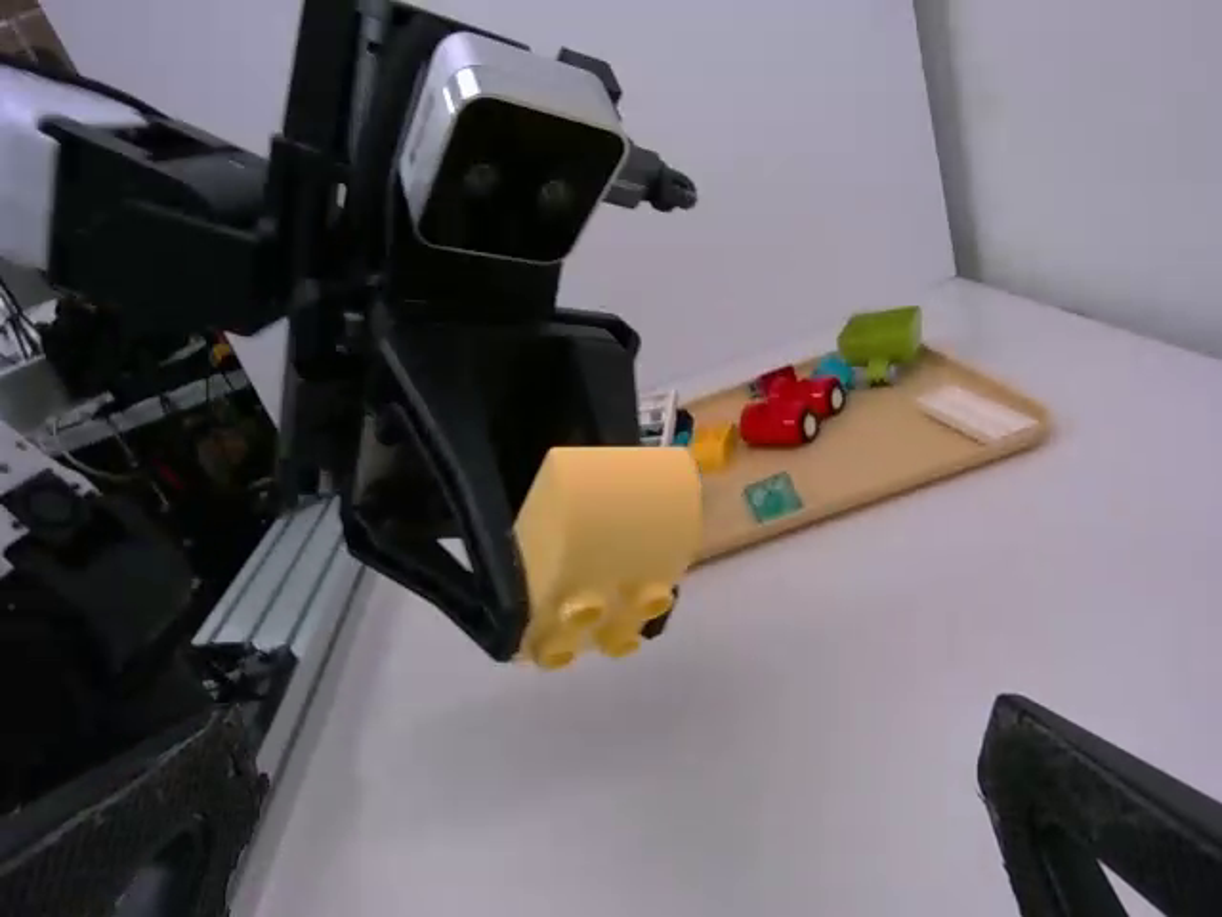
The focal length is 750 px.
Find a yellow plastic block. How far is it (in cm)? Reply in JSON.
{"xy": [608, 516], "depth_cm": 13.9}
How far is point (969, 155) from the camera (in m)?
0.75
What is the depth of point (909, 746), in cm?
33.2
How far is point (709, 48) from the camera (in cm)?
71.2
